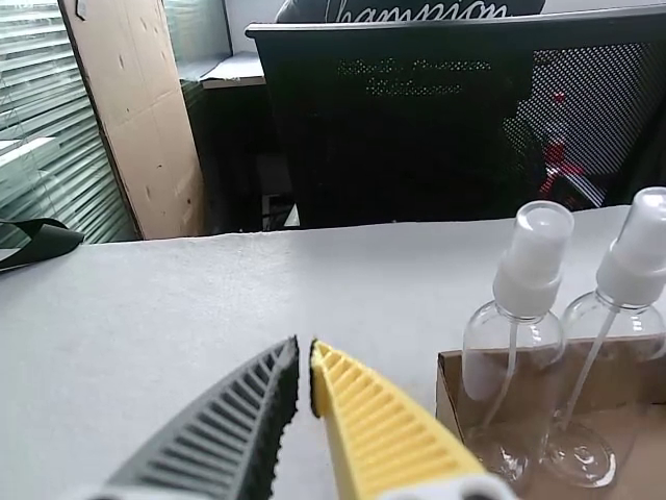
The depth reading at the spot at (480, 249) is 47 centimeters.
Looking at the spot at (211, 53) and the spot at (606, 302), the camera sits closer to the spot at (606, 302).
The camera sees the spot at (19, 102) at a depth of 101 centimeters.
